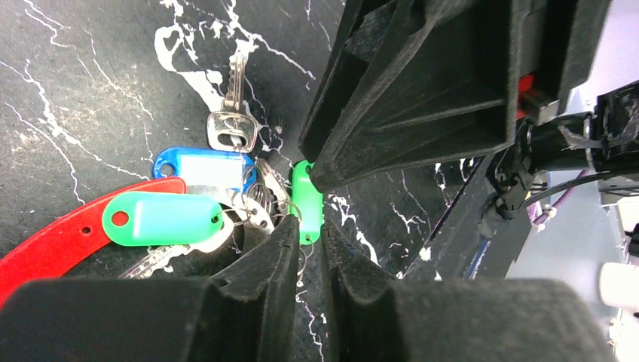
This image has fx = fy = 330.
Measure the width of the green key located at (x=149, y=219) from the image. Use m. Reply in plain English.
The estimated width of the green key located at (x=149, y=219) is 0.021 meters.
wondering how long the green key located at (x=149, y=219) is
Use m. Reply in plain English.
In the real world, the longest dimension of the green key located at (x=149, y=219) is about 0.048 meters.
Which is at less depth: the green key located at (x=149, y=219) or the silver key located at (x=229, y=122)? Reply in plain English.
Weighing the green key located at (x=149, y=219) against the silver key located at (x=229, y=122) for camera distance, the nearer is the green key.
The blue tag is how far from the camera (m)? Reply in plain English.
Judging by eye, the blue tag is 0.155 meters from the camera.
